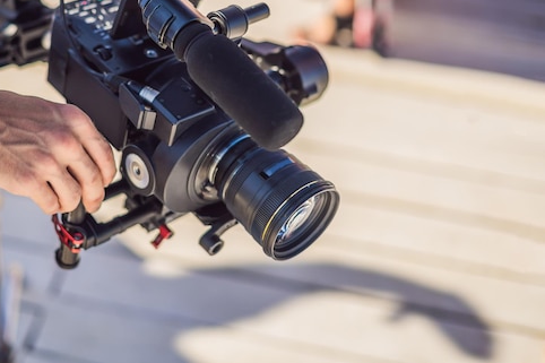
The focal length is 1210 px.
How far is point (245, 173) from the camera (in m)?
0.935
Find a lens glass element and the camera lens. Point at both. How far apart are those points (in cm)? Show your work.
Lens glass element: at (295, 223), depth ≈ 100.6 cm
Camera lens: at (274, 196), depth ≈ 92.3 cm
Difference across the image ≈ 3.6 cm
Depth difference = 100.6 - 92.3 = 8.3 cm
Straight-line distance = √(difference across the image² + depth difference²) = √(3.6² + 8.3²) = 9.0 cm
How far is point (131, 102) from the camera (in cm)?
90.7
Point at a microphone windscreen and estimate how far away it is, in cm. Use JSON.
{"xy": [239, 86], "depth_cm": 81.9}
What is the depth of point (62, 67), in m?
0.983
